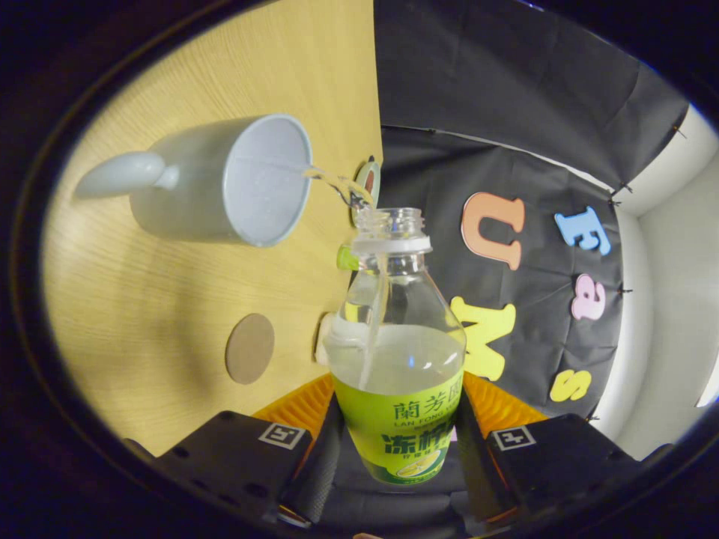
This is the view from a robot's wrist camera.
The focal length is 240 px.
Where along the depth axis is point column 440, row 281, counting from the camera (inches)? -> Depth: 29.9 in.
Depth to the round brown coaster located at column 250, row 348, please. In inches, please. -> Somewhere near 12.6 in.
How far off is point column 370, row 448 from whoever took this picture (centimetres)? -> Around 9.1 cm.
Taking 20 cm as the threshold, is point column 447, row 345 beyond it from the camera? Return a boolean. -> False
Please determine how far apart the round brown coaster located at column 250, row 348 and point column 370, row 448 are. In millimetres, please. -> Just about 285 mm.
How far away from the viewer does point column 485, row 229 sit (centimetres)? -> 77.4 cm from the camera.
